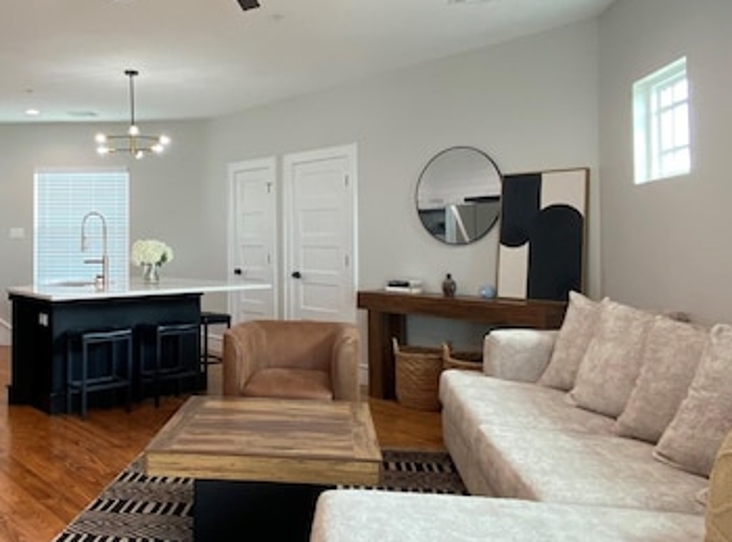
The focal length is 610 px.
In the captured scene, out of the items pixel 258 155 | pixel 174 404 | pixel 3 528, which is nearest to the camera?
pixel 3 528

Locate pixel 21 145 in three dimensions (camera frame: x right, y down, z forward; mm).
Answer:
(-4252, -1557, 6872)

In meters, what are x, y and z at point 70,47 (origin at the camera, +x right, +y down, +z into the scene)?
(-2.25, -1.71, 4.28)

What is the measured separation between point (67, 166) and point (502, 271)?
5.26 meters

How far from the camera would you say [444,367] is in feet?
15.4

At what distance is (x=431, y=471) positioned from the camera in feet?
11.4

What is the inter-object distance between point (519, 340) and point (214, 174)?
455 centimetres

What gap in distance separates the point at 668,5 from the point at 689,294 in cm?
153

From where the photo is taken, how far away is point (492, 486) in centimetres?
248

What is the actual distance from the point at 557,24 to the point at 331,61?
1707 mm

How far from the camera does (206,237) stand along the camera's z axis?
7.15 meters

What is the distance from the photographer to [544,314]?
425 centimetres

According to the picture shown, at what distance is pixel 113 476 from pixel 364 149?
3.68 meters

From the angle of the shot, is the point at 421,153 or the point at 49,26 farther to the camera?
the point at 421,153

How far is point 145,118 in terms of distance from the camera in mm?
6911

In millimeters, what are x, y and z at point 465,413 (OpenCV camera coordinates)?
(432, 658, 3004)

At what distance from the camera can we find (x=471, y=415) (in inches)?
115

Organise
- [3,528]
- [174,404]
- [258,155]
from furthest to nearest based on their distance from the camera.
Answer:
1. [258,155]
2. [174,404]
3. [3,528]

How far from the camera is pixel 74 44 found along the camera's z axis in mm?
4240

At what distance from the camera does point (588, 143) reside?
4.58 meters

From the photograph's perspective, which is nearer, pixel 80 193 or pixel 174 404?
pixel 174 404

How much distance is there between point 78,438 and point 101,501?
3.49 feet

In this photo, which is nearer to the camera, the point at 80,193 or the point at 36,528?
the point at 36,528
